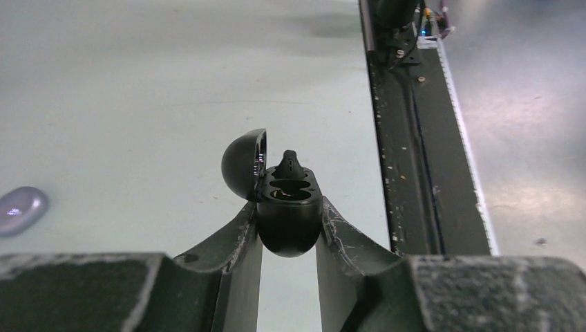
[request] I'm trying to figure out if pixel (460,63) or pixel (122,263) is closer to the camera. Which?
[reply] That's pixel (122,263).
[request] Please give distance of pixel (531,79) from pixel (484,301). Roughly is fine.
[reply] I get 599 millimetres.
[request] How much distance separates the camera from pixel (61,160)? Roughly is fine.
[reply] Looks like 397 millimetres.
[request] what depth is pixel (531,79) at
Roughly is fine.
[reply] Close to 479 millimetres.
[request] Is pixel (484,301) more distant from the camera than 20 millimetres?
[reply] Yes
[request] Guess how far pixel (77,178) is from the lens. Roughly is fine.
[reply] I'd say 387 millimetres.
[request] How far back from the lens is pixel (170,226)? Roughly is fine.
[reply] I'd estimate 365 millimetres.
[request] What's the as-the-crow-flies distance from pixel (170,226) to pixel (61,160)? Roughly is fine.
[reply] Straight line: 185 millimetres.
